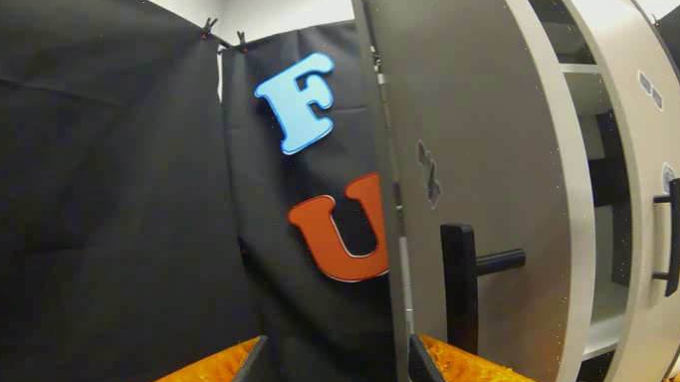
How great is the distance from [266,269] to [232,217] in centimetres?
21.7

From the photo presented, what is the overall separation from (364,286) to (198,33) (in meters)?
1.086

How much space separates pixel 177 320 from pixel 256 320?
344 millimetres

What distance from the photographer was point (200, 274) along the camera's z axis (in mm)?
792

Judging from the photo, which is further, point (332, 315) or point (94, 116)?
point (332, 315)

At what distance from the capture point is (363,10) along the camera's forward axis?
0.371 meters

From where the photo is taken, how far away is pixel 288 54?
0.974 meters

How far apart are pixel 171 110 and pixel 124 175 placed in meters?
0.258

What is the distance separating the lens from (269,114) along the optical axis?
39.42 inches

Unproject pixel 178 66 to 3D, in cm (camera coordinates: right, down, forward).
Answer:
(-47.2, -41.5, 78.9)

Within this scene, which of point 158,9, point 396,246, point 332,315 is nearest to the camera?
point 396,246

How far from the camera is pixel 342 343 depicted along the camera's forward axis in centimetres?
98.3

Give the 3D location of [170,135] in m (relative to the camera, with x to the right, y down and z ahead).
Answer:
(-0.451, -0.169, 0.764)

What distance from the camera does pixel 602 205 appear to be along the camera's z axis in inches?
19.72

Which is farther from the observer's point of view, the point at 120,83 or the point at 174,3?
the point at 174,3

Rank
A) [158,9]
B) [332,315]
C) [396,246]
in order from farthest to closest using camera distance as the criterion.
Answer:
[332,315] → [158,9] → [396,246]

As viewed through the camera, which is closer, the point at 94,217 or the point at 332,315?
the point at 94,217

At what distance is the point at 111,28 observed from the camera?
0.537m

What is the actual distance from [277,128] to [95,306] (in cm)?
78.2

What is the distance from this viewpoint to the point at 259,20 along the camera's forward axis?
1.392 metres

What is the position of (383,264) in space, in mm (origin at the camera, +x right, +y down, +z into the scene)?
(132, 251, 949)

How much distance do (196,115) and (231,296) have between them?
62.1 cm

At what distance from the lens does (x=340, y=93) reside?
0.944 m
